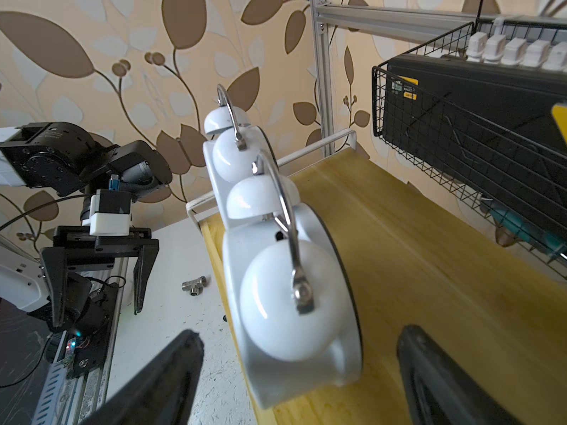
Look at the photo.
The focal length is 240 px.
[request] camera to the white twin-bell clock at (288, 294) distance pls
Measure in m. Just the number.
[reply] 0.083
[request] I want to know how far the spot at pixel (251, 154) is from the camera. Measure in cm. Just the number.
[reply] 14.6
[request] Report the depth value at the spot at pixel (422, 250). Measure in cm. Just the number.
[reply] 18.4
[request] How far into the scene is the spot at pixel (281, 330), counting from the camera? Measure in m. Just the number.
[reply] 0.080
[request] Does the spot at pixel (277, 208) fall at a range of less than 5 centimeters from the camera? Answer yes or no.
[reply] No
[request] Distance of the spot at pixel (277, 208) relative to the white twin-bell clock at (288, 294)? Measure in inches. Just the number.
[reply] 1.5
